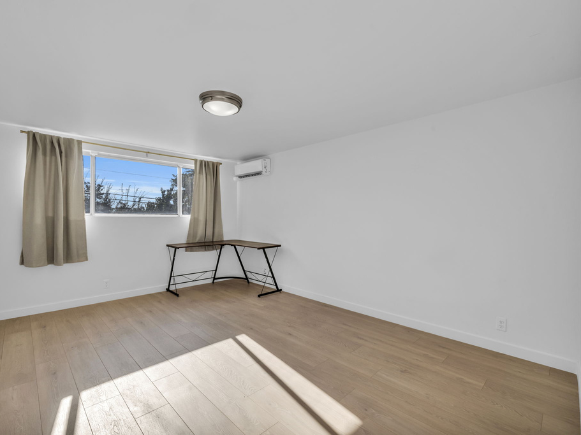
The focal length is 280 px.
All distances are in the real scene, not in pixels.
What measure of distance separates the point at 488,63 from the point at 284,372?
2.63 m

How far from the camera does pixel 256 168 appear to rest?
4628mm

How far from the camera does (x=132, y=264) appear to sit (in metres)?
4.02

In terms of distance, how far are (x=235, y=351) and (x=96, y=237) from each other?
261cm

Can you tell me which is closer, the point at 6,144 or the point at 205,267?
the point at 6,144

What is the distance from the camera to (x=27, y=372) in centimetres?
208

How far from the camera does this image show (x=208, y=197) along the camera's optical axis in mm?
4713

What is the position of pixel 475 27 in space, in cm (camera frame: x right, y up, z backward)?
(101, 105, -156)

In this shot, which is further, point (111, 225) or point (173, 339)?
point (111, 225)

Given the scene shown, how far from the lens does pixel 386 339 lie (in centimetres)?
273

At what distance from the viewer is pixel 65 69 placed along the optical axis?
1.91m

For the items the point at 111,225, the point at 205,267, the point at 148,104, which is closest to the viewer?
the point at 148,104

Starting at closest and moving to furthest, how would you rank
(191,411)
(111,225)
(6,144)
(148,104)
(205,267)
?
(191,411)
(148,104)
(6,144)
(111,225)
(205,267)

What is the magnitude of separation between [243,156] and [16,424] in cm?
400

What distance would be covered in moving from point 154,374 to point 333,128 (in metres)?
2.95

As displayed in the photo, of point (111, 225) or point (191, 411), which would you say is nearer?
point (191, 411)

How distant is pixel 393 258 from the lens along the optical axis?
10.3 feet

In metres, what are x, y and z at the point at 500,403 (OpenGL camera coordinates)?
(1.32, -1.18, -1.79)

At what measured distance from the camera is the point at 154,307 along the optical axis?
11.7 ft

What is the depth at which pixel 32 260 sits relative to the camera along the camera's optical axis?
10.3 ft

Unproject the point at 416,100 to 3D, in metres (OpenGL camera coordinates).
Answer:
(1.11, 1.04, -2.51)

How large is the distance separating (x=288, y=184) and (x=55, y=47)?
3052 mm

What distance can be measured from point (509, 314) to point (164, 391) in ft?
9.12
